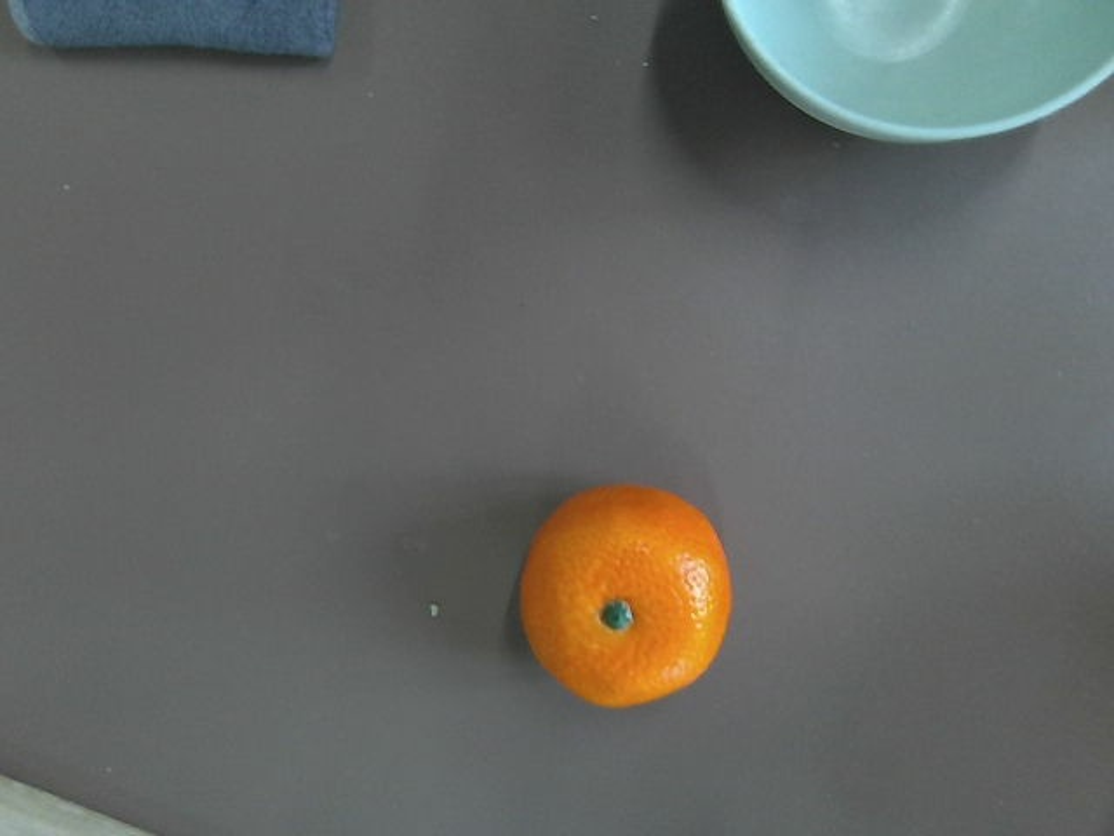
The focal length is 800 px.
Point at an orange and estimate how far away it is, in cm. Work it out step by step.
Location: (624, 575)
Edge pixels: (625, 485), (625, 706)
Span in the image = 706 - 485 = 221 px
True span: about 7.0 cm
Depth = focal length * true span / span in the image = 800 * 7.0 / 221 = 25.3 cm
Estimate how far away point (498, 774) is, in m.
0.31
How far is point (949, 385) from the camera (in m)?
0.28
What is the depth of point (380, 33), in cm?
29.7
